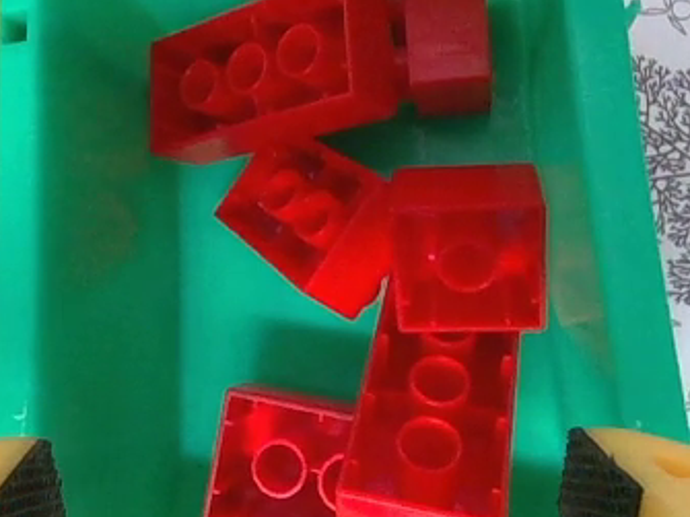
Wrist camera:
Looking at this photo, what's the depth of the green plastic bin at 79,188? 6.5 in
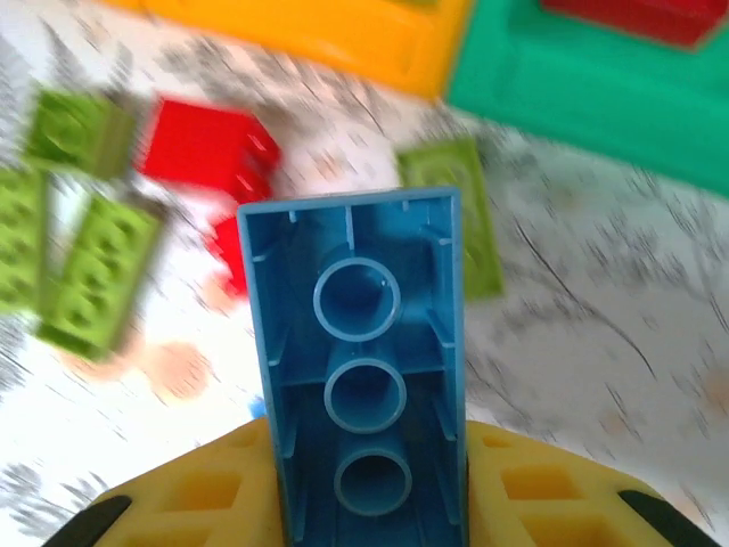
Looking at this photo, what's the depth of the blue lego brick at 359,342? 3.2 in
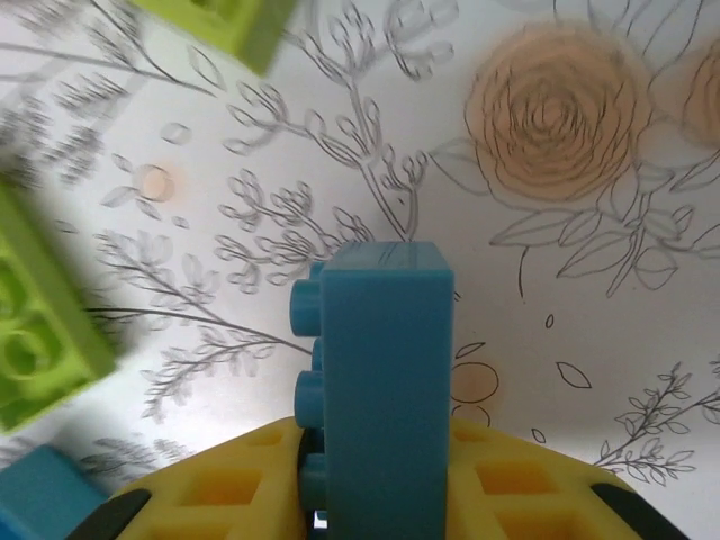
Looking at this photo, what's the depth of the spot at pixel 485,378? 4.3 in
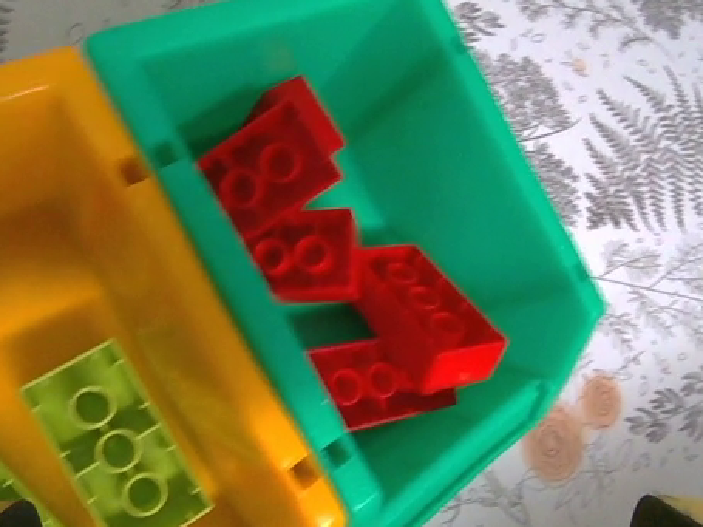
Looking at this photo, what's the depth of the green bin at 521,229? 8.5 in
